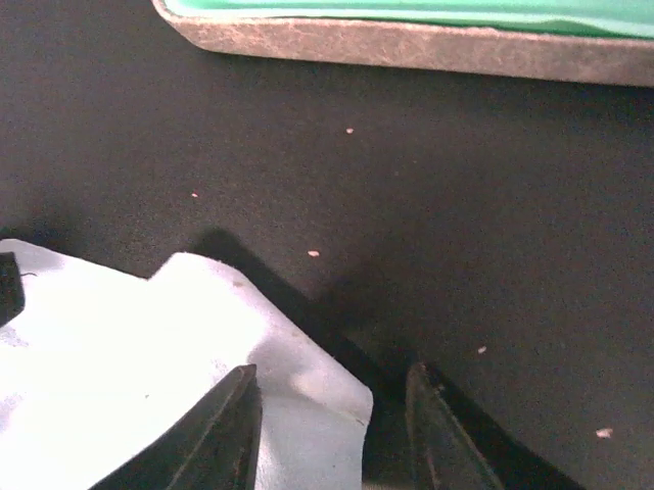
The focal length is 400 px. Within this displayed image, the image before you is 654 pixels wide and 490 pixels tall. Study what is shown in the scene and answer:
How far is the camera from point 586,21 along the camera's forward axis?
0.07 meters

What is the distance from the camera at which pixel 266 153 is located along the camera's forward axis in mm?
105

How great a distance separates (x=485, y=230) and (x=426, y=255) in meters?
0.01

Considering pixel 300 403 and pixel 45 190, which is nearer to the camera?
pixel 300 403

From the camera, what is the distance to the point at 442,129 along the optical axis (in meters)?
0.10

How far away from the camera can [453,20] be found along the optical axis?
3.14 inches

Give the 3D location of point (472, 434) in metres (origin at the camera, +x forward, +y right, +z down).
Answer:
(0.060, 0.023, 0.029)

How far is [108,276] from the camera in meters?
0.11

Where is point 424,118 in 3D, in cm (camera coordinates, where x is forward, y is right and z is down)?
(9.7, 2.5, -3.1)

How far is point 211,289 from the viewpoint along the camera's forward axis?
0.328 feet

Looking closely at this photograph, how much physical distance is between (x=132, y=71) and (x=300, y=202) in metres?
0.06

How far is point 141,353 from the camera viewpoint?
0.10 metres

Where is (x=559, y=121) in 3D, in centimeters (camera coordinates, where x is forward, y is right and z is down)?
(9.2, 5.5, -2.9)

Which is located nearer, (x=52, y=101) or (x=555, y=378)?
(x=555, y=378)

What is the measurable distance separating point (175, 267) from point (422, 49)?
79 mm

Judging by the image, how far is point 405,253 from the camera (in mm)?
98

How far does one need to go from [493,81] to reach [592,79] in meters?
0.02

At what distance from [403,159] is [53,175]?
0.331ft

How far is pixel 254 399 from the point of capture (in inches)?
3.32

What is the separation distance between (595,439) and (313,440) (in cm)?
6.5
